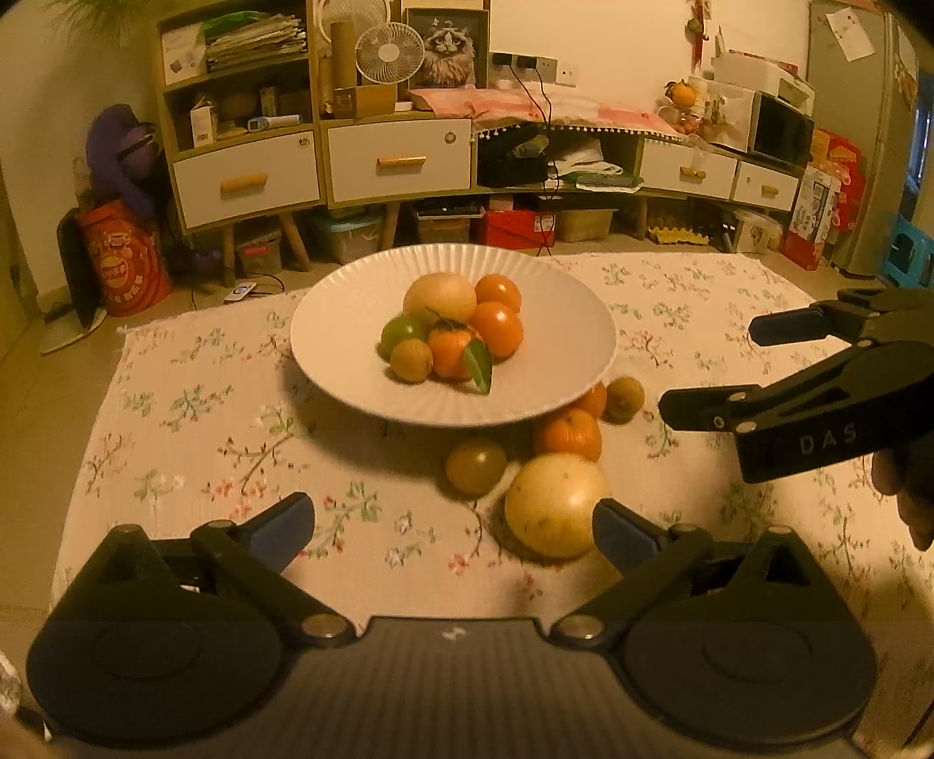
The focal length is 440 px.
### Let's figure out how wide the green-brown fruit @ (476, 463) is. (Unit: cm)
3.2

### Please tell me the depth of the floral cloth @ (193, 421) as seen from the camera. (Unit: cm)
24.9

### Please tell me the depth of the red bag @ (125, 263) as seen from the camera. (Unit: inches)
36.0

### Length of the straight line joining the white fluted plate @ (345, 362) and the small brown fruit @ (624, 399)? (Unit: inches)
6.8

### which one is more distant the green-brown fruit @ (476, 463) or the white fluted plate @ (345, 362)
white fluted plate

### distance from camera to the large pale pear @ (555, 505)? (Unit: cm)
18.0

